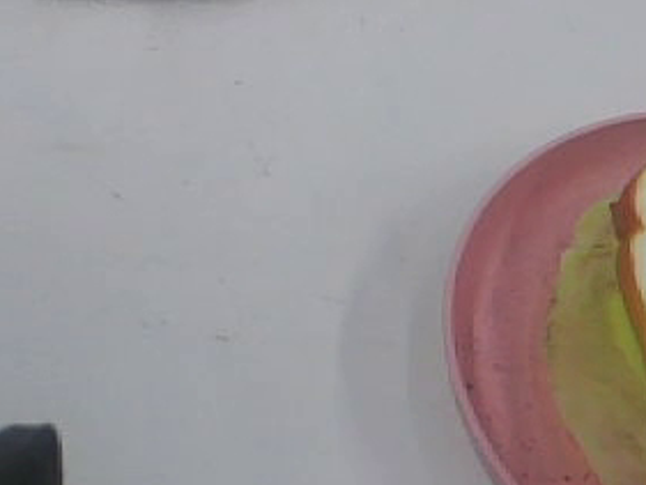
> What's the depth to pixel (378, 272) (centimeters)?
43.8 centimeters
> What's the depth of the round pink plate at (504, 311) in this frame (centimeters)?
41.4 centimeters
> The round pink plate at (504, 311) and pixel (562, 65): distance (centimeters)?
14.5 centimeters
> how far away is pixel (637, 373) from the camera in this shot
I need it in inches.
14.6 inches
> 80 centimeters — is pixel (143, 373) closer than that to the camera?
yep
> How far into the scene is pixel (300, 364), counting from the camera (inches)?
16.3 inches
